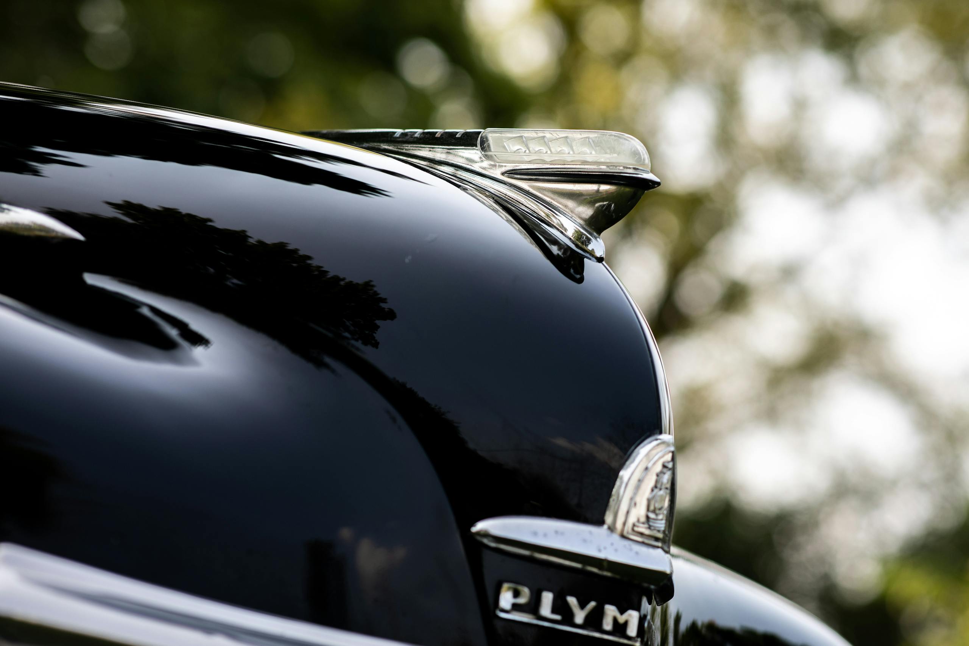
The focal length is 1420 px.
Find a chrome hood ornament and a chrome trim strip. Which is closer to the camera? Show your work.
Chrome hood ornament: at (531, 172), depth ≈ 142.2 cm
Chrome trim strip: at (575, 547), depth ≈ 109.8 cm
Comparison: 109.8 < 142.2
Closer to the camera: chrome trim strip
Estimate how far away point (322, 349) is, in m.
1.108
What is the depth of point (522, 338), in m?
1.164
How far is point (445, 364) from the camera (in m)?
1.129
